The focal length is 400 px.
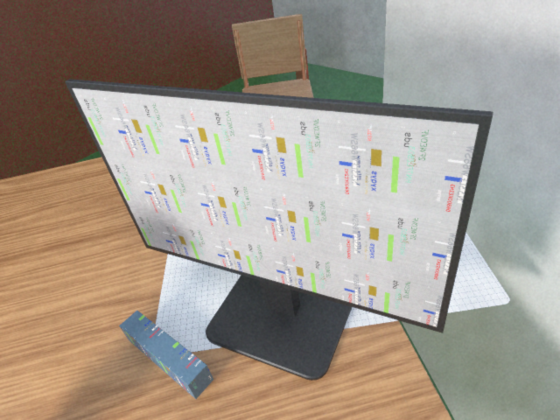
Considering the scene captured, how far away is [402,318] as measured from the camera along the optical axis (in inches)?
21.47

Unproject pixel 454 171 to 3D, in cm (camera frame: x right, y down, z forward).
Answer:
(16.2, -3.6, 37.3)

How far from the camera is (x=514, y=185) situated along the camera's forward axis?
2.594 ft

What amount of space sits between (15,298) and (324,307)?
2.055 feet

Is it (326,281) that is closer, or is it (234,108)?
(234,108)

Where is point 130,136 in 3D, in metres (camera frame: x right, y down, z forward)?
(-0.202, -0.100, 0.545)

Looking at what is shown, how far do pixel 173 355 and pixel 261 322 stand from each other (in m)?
0.151

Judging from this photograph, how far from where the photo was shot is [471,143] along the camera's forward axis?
0.350m

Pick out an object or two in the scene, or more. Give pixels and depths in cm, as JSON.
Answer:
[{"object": "box", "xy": [167, 353], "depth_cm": 62.1}, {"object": "monitor", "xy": [295, 205], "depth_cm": 49.3}]

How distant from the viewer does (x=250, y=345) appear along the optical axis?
0.653 meters

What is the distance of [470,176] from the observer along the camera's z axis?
0.370m

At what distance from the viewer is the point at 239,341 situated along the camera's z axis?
2.169 feet

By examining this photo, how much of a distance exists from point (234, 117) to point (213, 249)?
260mm

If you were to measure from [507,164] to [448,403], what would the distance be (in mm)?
979

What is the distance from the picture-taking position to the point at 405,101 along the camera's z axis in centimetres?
116.7

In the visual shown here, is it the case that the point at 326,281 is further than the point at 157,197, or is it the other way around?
the point at 157,197

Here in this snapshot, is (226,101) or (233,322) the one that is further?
(233,322)

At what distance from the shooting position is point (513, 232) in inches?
32.70
